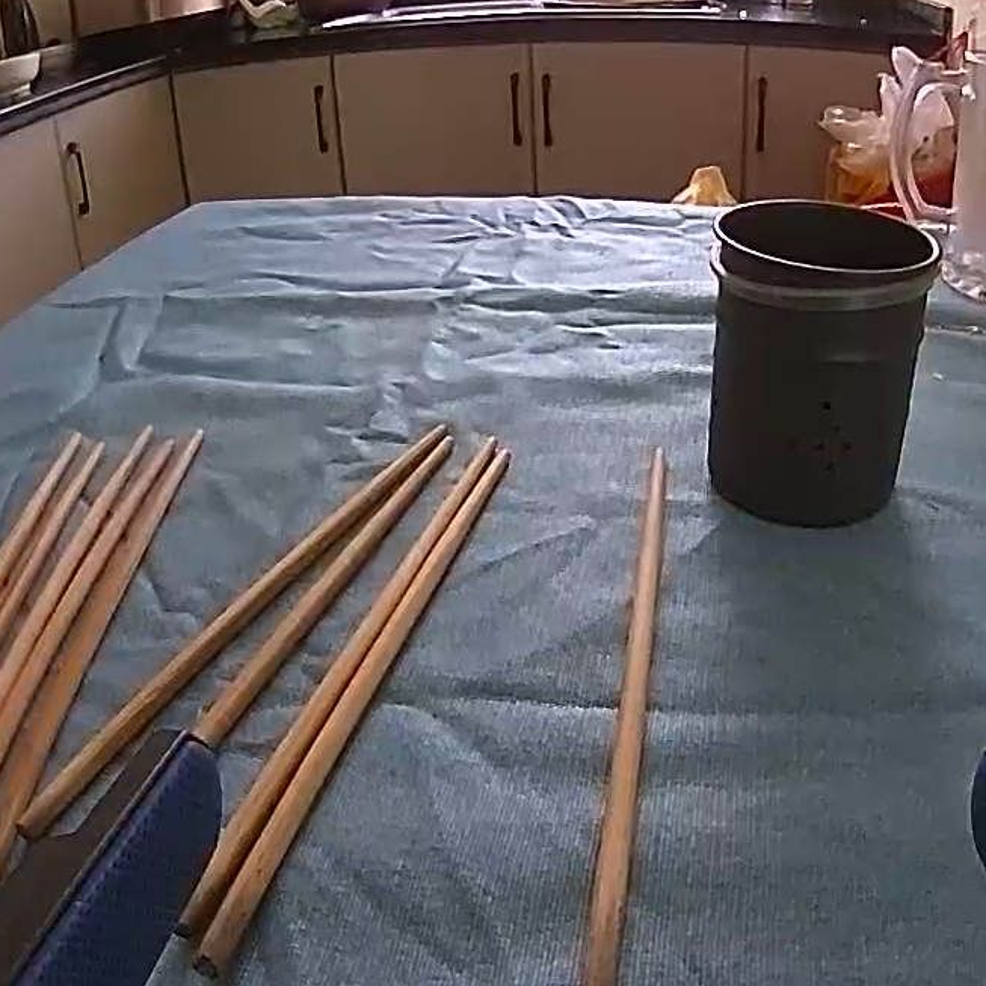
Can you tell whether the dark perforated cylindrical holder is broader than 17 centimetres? No
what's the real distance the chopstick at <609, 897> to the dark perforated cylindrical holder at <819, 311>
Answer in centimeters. Around 19 centimetres
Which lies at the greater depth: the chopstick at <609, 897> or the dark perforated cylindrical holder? The dark perforated cylindrical holder
